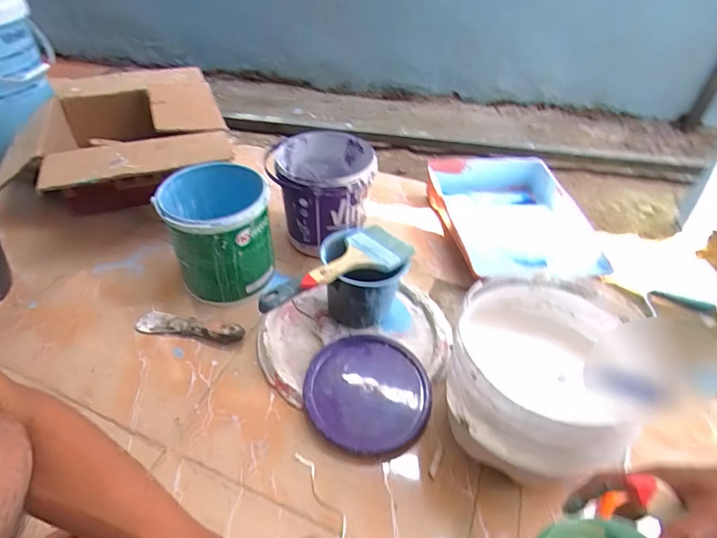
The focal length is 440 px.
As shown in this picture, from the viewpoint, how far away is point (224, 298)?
0.774 m

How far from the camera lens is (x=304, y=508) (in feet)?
1.801

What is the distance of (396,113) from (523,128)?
40.6 centimetres

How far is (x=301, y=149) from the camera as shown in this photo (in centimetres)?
88.7

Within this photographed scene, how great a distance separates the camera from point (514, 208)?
1016 millimetres

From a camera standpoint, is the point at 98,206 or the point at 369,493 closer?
the point at 369,493

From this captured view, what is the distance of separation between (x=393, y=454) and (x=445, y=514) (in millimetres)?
92

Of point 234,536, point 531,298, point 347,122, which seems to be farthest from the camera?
point 347,122

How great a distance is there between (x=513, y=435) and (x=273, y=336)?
38.4 cm

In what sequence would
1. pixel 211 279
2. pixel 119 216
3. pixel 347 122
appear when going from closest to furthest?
pixel 211 279 → pixel 119 216 → pixel 347 122

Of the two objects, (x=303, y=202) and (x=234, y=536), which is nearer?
(x=234, y=536)

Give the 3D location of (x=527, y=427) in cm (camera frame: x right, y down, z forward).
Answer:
(18.1, 17.1, 48.4)

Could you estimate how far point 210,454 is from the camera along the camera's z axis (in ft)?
1.928

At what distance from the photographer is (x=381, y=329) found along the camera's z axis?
0.738 meters

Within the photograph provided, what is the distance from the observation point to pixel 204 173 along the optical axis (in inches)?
30.37

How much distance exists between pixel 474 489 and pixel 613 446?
19.0cm

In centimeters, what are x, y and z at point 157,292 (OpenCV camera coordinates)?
(-38.1, 4.5, 80.8)

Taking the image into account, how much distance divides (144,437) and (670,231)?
3.681 feet

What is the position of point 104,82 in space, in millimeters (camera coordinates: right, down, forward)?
(-701, -513, 1174)

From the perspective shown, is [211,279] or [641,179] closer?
[211,279]

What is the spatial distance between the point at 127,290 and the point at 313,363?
40.6cm

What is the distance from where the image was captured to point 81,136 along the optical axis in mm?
1097

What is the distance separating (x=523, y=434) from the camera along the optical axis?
1.615 ft
